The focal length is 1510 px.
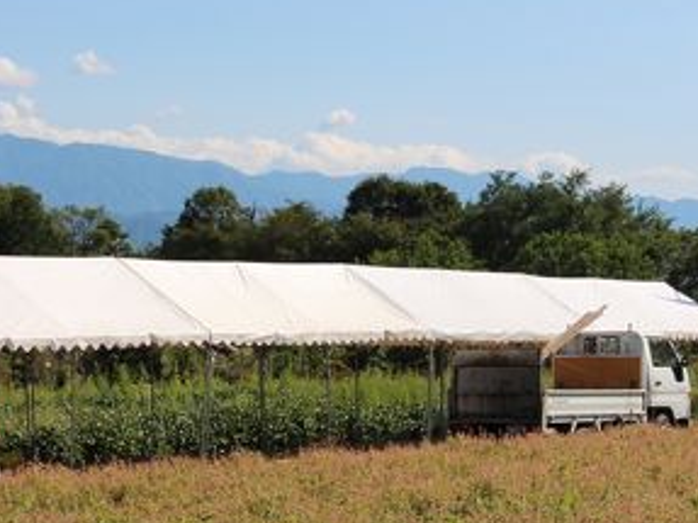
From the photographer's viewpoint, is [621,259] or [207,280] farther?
[621,259]

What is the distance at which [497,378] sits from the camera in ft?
81.1

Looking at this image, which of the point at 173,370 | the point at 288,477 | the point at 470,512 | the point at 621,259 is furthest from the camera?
the point at 621,259

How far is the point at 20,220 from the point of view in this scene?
78.5 metres

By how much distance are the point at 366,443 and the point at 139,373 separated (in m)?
11.1

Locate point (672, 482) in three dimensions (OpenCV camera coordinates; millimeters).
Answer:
(3372, 2308, 15585)

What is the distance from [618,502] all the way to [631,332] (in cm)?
1210

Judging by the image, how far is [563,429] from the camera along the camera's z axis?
2344cm

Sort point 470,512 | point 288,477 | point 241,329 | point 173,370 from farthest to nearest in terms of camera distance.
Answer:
point 173,370
point 241,329
point 288,477
point 470,512

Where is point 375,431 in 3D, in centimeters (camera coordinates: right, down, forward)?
(48, 301, 2669)

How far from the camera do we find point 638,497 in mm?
14145

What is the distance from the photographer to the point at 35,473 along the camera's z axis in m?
17.6

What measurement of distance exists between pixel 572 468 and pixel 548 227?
51535 millimetres

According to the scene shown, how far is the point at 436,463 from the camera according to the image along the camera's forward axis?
58.7ft

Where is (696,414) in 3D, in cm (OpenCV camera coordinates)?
(721, 318, 3099)

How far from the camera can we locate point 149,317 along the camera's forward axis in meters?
20.6

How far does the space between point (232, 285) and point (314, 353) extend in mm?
15724

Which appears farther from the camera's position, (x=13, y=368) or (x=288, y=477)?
(x=13, y=368)

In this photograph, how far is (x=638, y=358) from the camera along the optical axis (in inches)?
1005

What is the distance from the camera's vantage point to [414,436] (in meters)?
26.9

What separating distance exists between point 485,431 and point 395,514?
412 inches

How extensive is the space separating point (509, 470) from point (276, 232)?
6122 cm

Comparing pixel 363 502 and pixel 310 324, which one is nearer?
pixel 363 502
